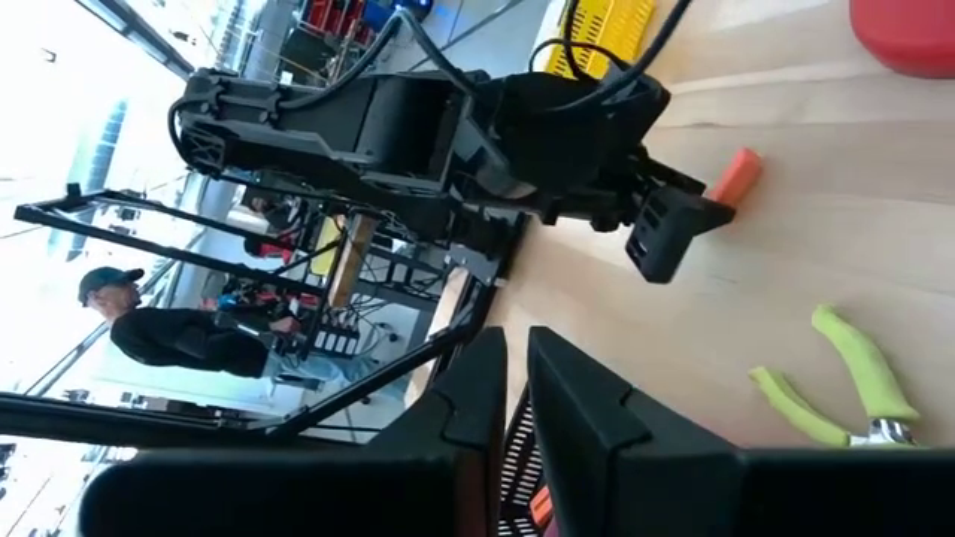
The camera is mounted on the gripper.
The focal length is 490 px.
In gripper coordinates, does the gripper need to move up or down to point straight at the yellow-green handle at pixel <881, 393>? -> Down
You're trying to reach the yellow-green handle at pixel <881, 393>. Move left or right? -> Right
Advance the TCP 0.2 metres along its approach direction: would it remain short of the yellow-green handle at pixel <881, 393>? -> No
